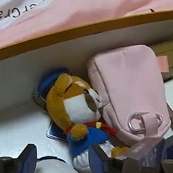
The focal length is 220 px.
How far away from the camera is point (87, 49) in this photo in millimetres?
258

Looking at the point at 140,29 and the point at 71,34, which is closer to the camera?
the point at 71,34

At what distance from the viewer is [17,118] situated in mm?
270

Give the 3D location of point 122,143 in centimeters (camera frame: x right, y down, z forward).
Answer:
(4.2, 6.6, 25.1)

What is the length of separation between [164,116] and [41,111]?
6.04 inches

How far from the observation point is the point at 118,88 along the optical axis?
251mm

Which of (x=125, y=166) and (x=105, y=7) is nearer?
(x=125, y=166)

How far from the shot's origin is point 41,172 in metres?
0.178

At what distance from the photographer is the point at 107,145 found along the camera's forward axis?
0.235 metres

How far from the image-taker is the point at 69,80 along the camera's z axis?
0.765 ft

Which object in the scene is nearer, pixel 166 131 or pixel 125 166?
pixel 125 166

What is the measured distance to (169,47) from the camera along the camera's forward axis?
1.013 ft

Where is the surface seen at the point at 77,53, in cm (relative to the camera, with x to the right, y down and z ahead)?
(-1.0, -3.8, 25.4)

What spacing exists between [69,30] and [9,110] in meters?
0.130

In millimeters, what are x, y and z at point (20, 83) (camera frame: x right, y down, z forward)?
(-75, -3, 247)

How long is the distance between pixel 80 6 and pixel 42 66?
7.10 inches

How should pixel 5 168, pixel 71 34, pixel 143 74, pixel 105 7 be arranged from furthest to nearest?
pixel 105 7 > pixel 143 74 > pixel 71 34 > pixel 5 168

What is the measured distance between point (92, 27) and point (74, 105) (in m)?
0.084

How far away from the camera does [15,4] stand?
15.04 inches

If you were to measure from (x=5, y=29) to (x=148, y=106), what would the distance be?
10.16 inches

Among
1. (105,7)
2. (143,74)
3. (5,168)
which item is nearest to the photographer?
(5,168)

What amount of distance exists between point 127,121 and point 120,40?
10.1 centimetres

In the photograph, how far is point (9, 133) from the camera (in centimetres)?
25.8
